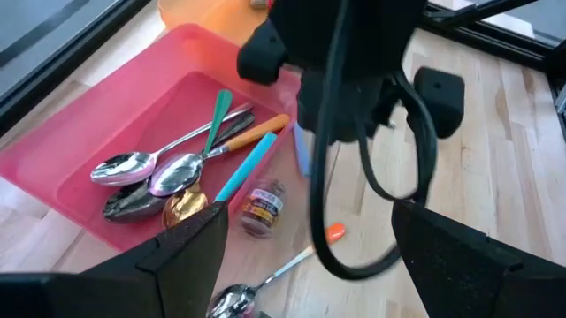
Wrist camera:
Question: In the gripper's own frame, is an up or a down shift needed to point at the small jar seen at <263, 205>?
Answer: Down.

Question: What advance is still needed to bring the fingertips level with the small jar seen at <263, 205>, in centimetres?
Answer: 15.3 centimetres.

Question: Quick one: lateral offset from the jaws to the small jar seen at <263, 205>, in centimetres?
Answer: Left by 3.3 centimetres.

